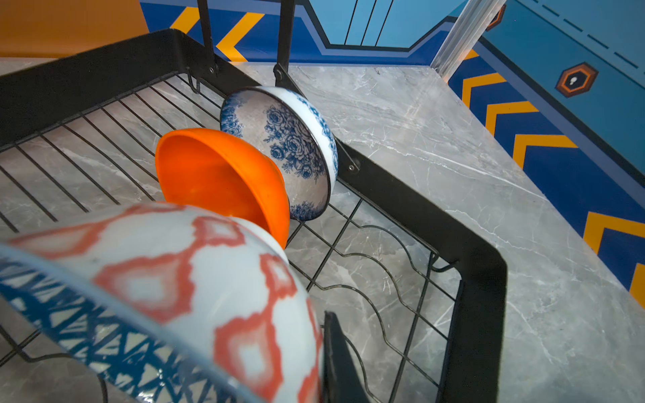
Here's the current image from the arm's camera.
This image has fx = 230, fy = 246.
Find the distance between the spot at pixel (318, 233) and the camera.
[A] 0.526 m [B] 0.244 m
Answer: B
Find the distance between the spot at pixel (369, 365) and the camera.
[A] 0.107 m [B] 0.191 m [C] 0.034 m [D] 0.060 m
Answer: B
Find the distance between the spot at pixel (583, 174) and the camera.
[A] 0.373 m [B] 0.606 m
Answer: A
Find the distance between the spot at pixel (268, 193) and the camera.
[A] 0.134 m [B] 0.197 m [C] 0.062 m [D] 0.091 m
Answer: A
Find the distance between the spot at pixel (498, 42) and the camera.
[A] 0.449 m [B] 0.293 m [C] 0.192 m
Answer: A
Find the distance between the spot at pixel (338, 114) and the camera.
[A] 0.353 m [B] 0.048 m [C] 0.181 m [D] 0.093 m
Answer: A
